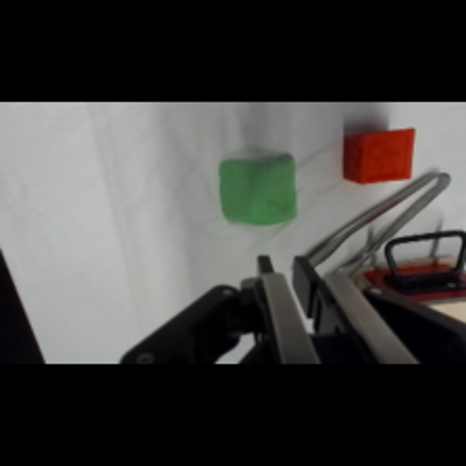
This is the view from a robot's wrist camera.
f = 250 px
To fit around the green triangle, the fingers should spread 0.097m.
From the viewpoint of this photo, the red block is 0.282m away.
